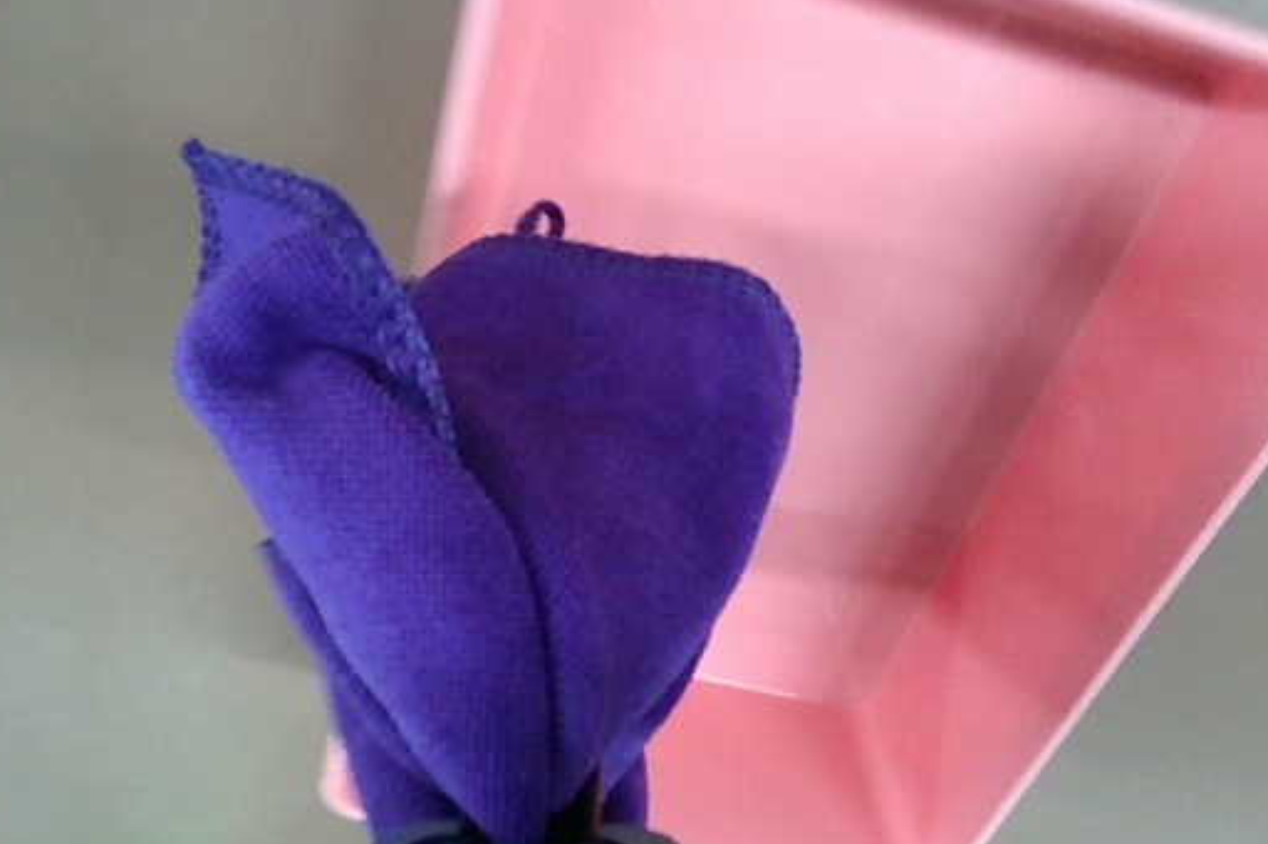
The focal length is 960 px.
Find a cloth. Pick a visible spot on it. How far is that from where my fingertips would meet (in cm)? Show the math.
Where the fingertips would meet: at (547, 788), depth ≈ 16.4 cm
Cloth: at (496, 560), depth ≈ 13.2 cm
Ahead = object depth - fingertip depth = 13.2 - 16.4 = -3.2 cm
Right of the fingertips ≈ -0.5 cm
Down from the fingertips ≈ -4.3 cm
Straight-line distance = sqrt(ahead^2 + right^2 + down^2) = sqrt((-3.2)^2 + (-0.5)^2 + (-4.3)^2) = 5.4 cm
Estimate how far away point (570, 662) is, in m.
0.132
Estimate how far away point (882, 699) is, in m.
0.447
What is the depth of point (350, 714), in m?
0.145
